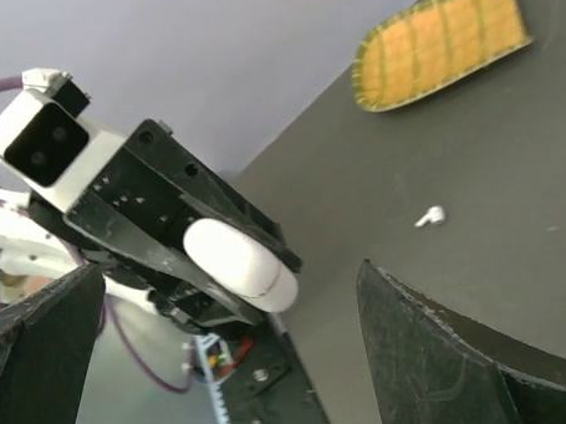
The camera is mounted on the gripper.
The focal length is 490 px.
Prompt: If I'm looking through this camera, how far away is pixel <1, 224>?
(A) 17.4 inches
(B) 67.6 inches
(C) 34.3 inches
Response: (A) 17.4 inches

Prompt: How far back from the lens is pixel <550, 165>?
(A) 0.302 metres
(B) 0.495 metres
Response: (B) 0.495 metres

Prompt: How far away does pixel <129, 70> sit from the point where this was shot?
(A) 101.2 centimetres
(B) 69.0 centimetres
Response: (B) 69.0 centimetres

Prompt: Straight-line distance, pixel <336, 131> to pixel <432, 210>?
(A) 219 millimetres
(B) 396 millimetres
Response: (A) 219 millimetres

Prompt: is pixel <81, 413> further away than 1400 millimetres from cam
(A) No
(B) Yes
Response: (A) No

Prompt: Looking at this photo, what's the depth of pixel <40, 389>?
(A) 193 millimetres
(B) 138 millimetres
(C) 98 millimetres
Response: (C) 98 millimetres

